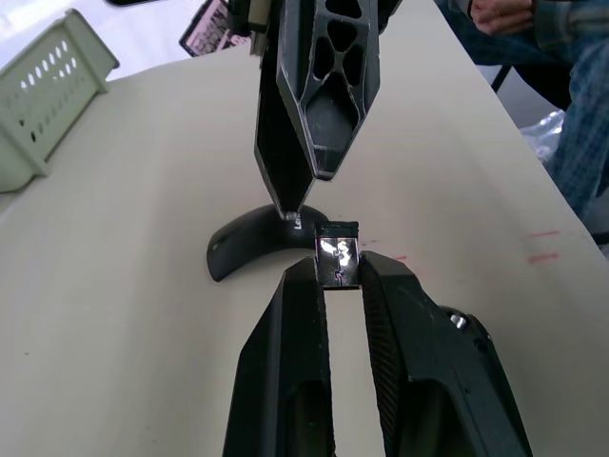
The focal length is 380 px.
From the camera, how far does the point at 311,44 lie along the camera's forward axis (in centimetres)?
9.8

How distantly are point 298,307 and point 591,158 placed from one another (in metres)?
0.81

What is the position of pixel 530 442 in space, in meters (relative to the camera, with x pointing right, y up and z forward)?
(0.121, -0.113, 0.198)

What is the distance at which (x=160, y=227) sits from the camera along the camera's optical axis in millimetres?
380

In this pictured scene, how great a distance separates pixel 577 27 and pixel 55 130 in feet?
2.74

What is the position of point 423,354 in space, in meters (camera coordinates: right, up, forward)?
(0.020, -0.021, 0.062)

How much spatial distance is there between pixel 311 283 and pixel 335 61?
0.192 ft

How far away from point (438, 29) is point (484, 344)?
1.602 ft

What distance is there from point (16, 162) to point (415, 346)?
57.6cm

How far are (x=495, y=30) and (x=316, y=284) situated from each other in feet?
2.37

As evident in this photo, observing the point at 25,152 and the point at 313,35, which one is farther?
the point at 25,152

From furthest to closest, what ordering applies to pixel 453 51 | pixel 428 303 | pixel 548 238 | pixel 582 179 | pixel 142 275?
pixel 582 179 → pixel 453 51 → pixel 142 275 → pixel 548 238 → pixel 428 303

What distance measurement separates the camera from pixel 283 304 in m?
0.07

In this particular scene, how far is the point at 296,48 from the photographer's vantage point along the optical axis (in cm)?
10.1

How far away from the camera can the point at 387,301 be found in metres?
0.07

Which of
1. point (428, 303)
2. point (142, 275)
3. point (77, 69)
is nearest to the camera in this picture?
point (428, 303)

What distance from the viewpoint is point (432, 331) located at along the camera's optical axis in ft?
0.22

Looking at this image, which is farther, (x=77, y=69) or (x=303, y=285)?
(x=77, y=69)

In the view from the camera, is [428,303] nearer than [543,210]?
Yes

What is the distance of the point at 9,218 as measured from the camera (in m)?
0.47

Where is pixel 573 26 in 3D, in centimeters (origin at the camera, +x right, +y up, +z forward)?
(44.2, 33.9, 60.4)

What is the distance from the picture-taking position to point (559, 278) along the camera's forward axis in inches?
9.78

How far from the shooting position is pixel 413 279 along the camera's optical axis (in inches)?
3.11
